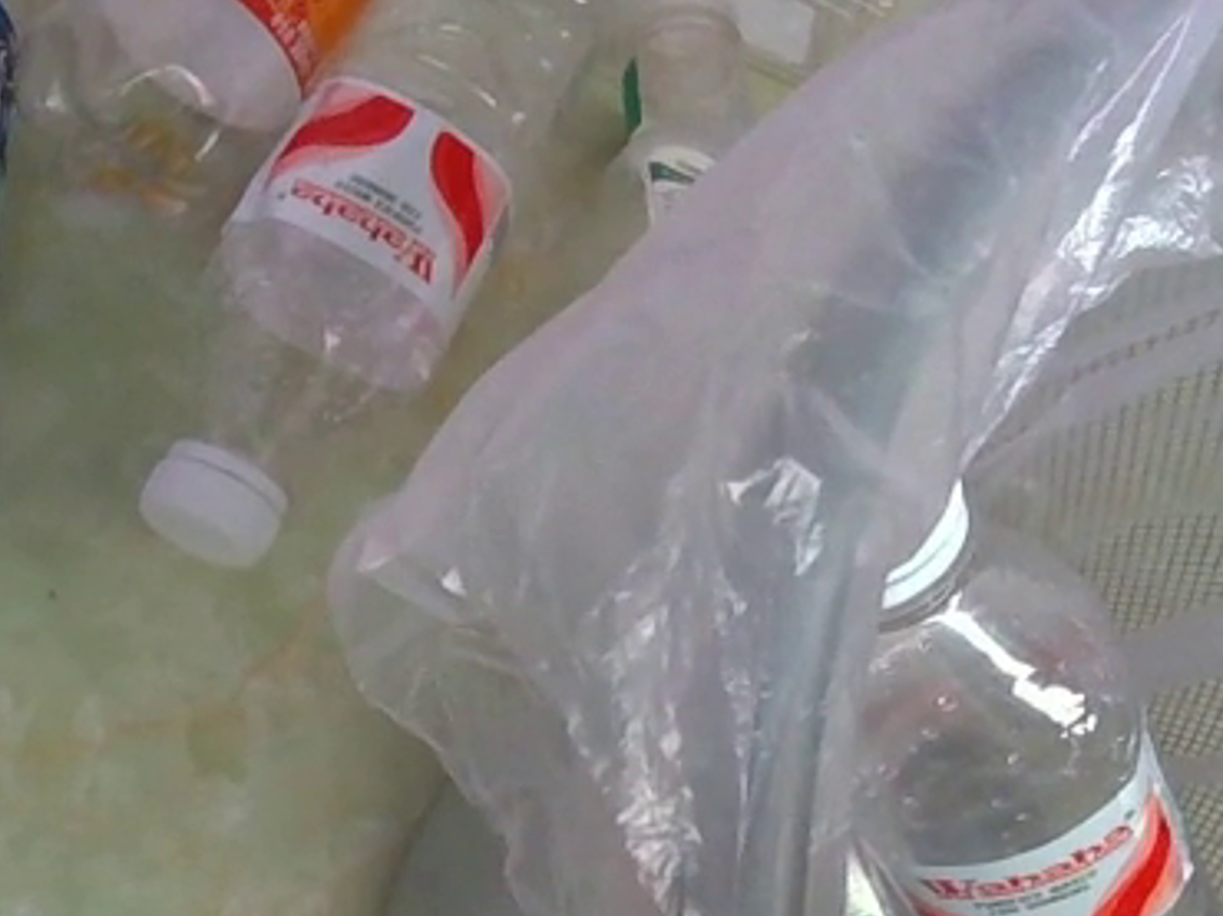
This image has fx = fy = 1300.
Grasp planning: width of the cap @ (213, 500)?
3.2 cm
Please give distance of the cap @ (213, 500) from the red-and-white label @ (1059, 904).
20.8 cm
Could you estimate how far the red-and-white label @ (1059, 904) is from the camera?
24.0 cm
